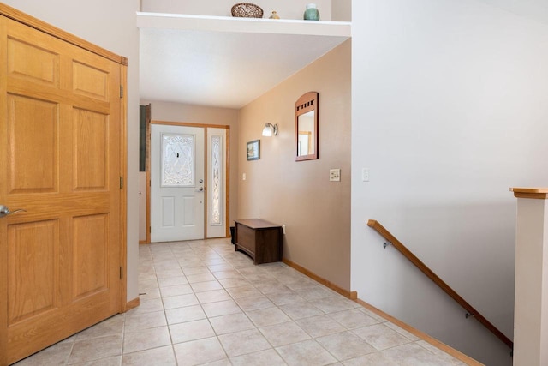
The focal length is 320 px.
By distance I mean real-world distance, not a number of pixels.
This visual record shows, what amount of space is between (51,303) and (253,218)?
11.1 feet

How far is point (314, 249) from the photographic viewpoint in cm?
357

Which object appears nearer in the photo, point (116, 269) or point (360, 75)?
point (116, 269)

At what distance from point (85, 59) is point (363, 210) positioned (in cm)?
258

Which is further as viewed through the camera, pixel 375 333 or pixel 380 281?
pixel 380 281

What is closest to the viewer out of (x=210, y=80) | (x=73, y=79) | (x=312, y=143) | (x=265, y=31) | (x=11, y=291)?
(x=11, y=291)

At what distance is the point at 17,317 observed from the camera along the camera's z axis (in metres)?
1.91

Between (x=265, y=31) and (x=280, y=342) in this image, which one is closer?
(x=280, y=342)

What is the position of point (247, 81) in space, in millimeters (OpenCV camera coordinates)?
(-357, -1349, 4285)

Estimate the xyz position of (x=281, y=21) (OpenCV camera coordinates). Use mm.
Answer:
(66, -1451, 2918)

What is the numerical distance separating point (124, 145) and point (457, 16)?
12.0 feet

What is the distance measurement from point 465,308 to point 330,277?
1.56m

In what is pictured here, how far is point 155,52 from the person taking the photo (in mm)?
3314

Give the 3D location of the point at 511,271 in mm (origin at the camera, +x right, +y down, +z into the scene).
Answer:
(2826, 1049, 3850)

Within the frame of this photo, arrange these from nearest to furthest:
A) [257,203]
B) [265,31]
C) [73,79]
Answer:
[73,79] → [265,31] → [257,203]

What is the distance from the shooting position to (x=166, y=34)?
9.53ft

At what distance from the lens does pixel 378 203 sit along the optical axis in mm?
3139

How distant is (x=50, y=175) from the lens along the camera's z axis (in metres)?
2.10

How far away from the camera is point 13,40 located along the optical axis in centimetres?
189

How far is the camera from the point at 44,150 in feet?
6.77

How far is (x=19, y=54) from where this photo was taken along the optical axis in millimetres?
1921

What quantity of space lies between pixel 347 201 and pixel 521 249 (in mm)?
1412

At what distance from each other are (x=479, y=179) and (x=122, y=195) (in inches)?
146
